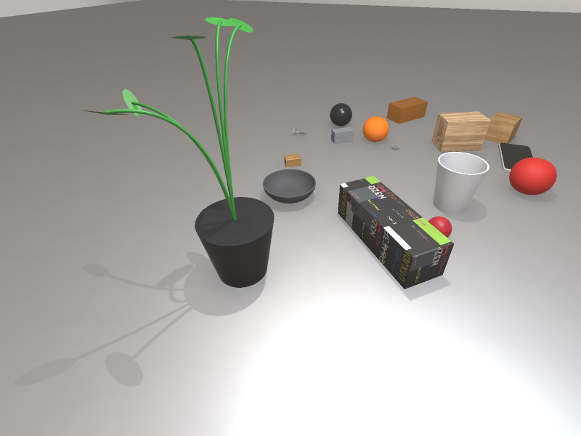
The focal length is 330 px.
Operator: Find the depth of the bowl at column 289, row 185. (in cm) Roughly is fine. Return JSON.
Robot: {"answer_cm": 75}
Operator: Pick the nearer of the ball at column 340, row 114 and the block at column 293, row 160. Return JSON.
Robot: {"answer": "block"}
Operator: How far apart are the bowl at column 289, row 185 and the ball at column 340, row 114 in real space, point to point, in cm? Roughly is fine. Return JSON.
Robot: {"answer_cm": 35}
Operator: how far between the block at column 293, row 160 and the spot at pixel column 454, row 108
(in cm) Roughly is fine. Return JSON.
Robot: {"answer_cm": 65}
